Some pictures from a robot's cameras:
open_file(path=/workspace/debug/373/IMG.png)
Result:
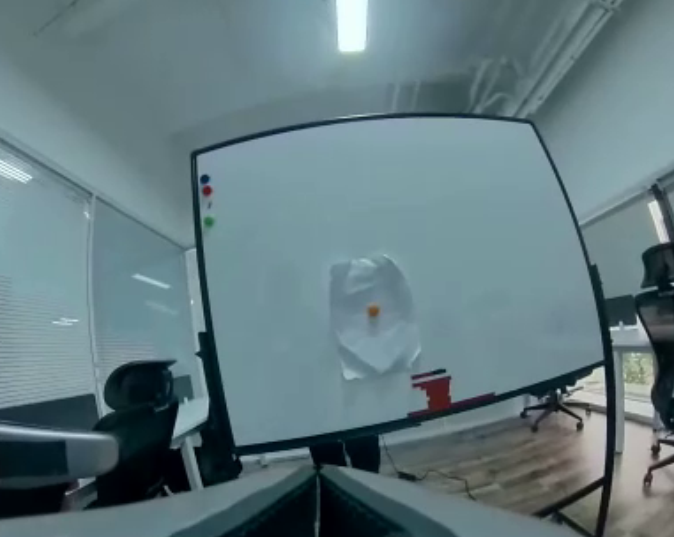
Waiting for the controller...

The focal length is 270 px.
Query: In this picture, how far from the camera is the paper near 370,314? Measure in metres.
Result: 0.7 m
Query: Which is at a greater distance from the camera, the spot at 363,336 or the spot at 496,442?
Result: the spot at 496,442
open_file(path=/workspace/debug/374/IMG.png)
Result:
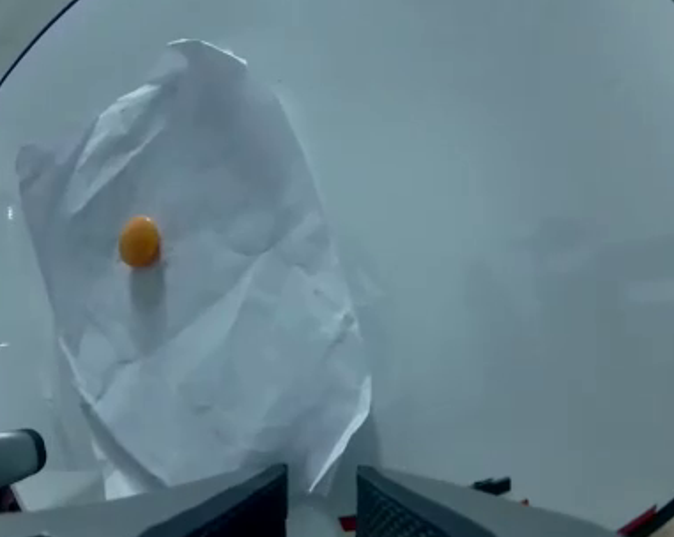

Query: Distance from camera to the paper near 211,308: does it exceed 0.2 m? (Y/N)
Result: N
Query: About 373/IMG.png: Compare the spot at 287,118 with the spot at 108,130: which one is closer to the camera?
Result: the spot at 108,130
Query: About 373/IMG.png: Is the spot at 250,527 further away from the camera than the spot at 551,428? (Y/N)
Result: N
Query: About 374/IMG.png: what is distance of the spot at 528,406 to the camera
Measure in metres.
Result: 0.1 m
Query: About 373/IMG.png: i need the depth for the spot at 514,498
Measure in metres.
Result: 1.0 m
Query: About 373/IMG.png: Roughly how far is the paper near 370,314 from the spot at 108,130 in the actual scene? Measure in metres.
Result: 2.8 m
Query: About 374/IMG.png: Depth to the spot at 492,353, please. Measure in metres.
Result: 0.1 m
